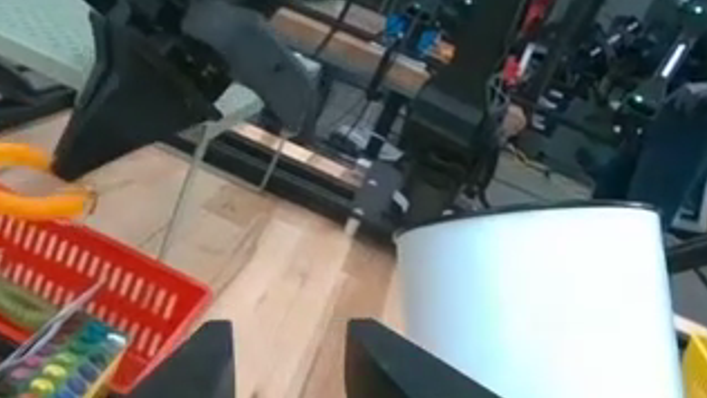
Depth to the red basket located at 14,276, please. 398 millimetres
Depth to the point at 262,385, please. 432 millimetres
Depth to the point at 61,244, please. 402 millimetres
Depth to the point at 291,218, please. 687 millimetres
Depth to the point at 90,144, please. 317 millimetres
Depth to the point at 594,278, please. 279 millimetres
